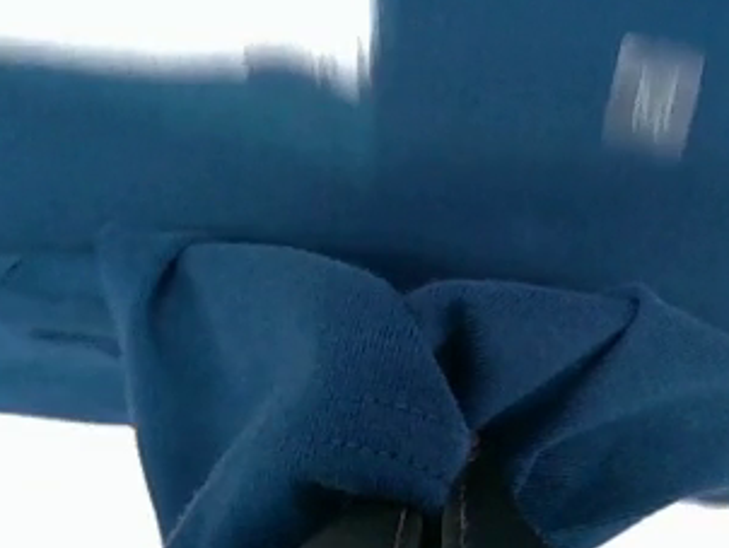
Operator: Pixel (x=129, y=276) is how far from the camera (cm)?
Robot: 20.6
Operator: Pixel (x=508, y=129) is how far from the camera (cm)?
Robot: 21.9
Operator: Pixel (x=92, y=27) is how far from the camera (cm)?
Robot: 21.3
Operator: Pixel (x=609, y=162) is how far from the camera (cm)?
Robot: 22.1
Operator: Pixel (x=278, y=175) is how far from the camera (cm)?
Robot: 22.2
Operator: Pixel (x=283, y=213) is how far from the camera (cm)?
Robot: 22.5
